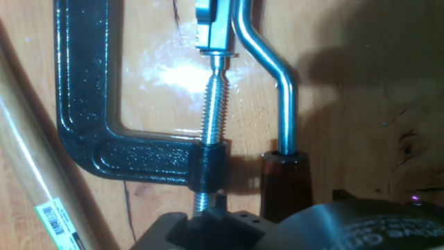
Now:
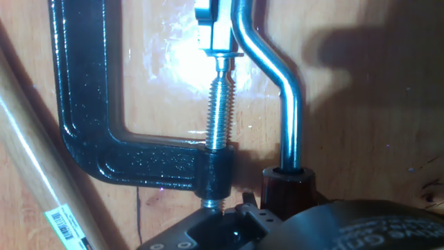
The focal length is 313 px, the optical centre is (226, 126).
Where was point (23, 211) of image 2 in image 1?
[14, 219]
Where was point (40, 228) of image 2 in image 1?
[32, 234]
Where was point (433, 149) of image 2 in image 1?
[401, 101]
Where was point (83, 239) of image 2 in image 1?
[74, 234]
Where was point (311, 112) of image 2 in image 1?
hidden
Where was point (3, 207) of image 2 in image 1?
out of view
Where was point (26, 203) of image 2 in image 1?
[16, 210]
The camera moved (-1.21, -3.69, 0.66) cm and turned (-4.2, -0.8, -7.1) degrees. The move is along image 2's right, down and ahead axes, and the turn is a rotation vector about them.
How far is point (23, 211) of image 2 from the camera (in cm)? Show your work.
Same point in image 1: (14, 219)
Lens distortion: small
Corrected for the turn = (14, 219) rotated by (4.2, 0.8, 7.1) degrees = (15, 168)
Parallax in y = 168 - 211 = -43 px
Pixels from centre = 168 - 126 = 42 px
Depth = (focal length * move down - pixels from centre * move ahead) / parallax = (313 * (-3.69) - 42 * 0.66) / (-43) = (-1154.97 - 27.72) / (-43) = -1182.69 / (-43) = 27.5 cm
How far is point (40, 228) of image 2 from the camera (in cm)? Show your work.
Same point in image 1: (32, 234)
Lens distortion: small
Corrected for the turn = (32, 234) rotated by (4.2, 0.8, 7.1) degrees = (32, 185)
Parallax in y = 185 - 228 = -43 px
Pixels from centre = 185 - 126 = 59 px
Depth = (focal length * move down - pixels from centre * move ahead) / parallax = (313 * (-3.69) - 59 * 0.66) / (-43) = (-1154.97 - 38.94) / (-43) = -1193.91 / (-43) = 27.8 cm
